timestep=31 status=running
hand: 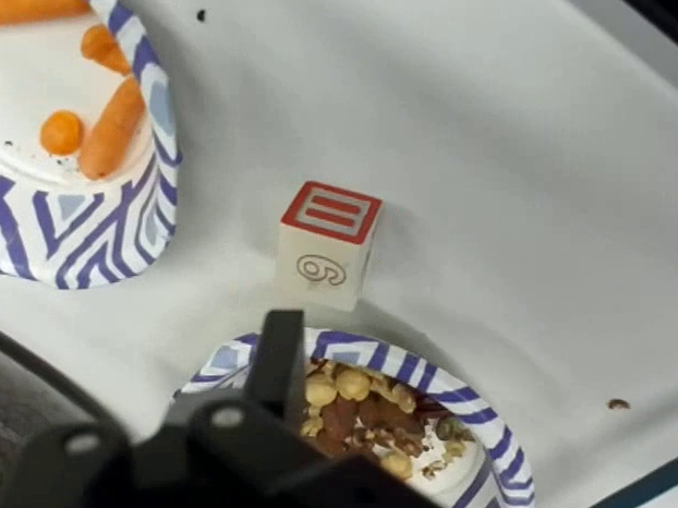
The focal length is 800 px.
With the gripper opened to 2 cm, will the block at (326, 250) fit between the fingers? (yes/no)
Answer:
no
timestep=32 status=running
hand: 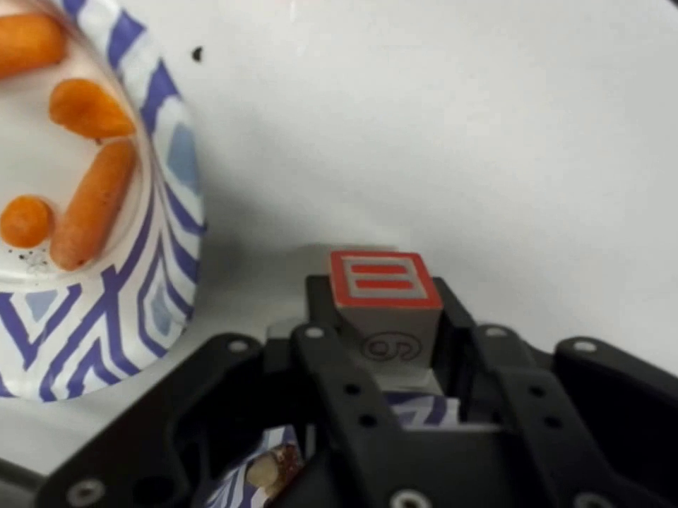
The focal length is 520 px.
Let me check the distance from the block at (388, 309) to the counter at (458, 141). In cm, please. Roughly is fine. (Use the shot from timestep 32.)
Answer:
6
